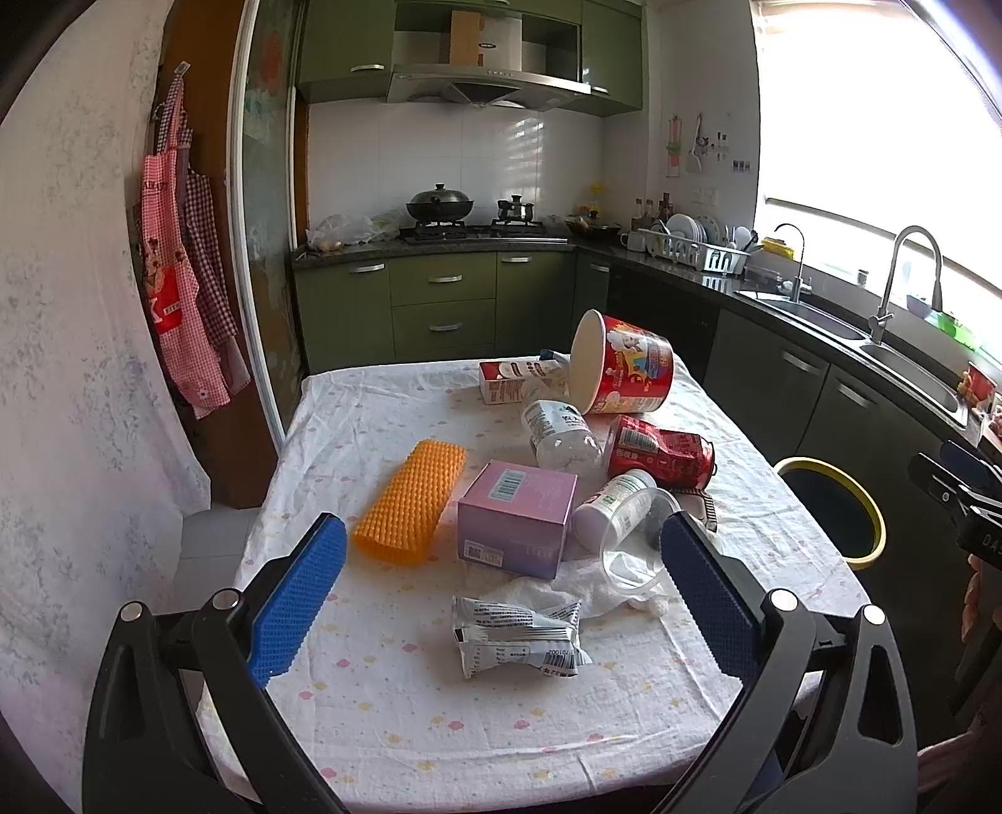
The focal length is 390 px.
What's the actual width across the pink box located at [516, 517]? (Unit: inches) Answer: around 3.1 in
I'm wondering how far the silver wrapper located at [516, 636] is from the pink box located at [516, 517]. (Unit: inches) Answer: around 3.2 in
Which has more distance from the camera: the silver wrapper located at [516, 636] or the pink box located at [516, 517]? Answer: the pink box
